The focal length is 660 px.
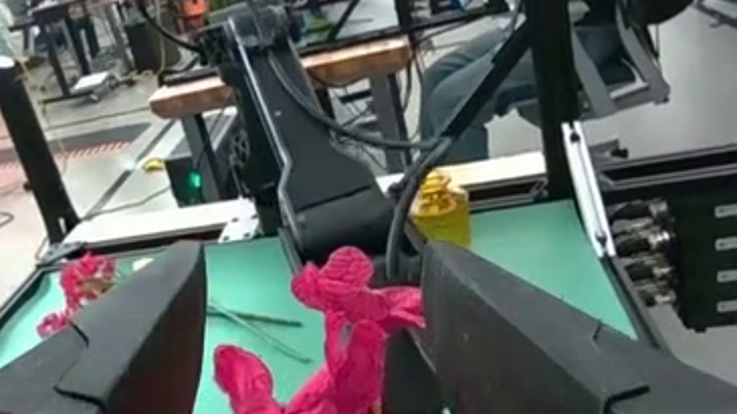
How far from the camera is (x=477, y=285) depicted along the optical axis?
8.9cm

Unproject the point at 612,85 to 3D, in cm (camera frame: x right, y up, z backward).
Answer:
(76.6, 39.1, -220.8)

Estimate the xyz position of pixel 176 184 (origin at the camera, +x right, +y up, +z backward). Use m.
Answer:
(-0.740, 0.084, -2.446)

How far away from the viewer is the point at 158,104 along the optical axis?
1.893 metres

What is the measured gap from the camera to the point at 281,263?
83.2cm

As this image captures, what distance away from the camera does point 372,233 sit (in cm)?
41.9

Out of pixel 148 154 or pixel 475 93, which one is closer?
pixel 475 93

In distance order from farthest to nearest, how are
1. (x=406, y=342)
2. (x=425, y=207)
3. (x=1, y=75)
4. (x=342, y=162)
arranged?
1. (x=1, y=75)
2. (x=425, y=207)
3. (x=342, y=162)
4. (x=406, y=342)

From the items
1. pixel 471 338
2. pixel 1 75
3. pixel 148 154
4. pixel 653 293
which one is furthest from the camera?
pixel 148 154

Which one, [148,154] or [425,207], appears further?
[148,154]

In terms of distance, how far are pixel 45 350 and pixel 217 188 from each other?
212.1 centimetres

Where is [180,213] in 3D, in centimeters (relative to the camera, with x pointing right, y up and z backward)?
(-29.7, -1.0, -100.6)

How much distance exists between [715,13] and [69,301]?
425.3cm

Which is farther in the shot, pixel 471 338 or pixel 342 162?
pixel 342 162

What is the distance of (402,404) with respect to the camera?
331mm

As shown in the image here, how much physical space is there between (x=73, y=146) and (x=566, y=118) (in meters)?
4.198

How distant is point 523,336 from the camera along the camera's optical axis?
0.254ft

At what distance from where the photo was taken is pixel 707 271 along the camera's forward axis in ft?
2.754

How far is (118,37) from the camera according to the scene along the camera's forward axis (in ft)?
17.276

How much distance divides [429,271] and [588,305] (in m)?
0.596

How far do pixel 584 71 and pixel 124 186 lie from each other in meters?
2.433

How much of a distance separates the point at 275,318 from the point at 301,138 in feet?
1.084

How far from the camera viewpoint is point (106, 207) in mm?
3258
